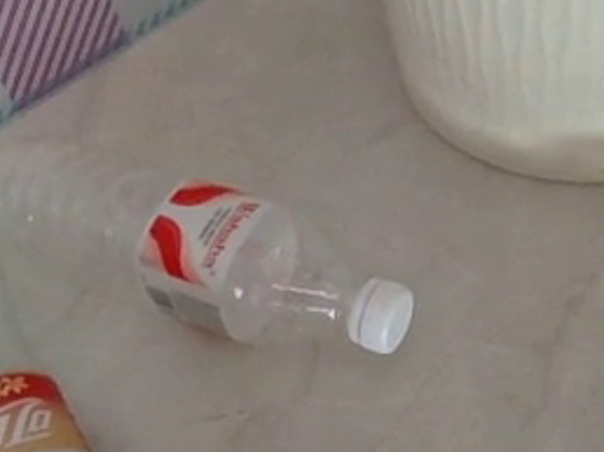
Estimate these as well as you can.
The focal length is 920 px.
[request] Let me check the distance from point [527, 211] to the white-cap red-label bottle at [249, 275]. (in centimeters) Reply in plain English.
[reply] The 3D distance between point [527, 211] and the white-cap red-label bottle at [249, 275] comes to 15.7 cm.
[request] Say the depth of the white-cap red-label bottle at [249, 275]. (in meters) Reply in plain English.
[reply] The range from the camera to the white-cap red-label bottle at [249, 275] is 0.417 m.
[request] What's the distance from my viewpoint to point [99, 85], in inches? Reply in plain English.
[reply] Point [99, 85] is at a depth of 23.5 in.
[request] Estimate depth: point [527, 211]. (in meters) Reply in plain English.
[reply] From where the picture was taken, point [527, 211] is about 0.476 m away.
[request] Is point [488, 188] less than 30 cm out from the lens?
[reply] no
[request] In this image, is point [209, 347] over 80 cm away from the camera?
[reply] no
